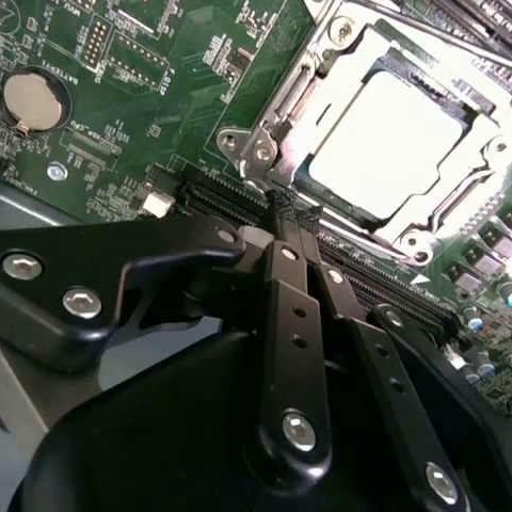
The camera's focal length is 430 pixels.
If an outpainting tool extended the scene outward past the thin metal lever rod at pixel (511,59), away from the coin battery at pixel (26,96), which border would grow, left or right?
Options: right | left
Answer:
right
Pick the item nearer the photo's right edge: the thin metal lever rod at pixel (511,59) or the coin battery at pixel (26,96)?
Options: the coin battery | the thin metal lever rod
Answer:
the thin metal lever rod
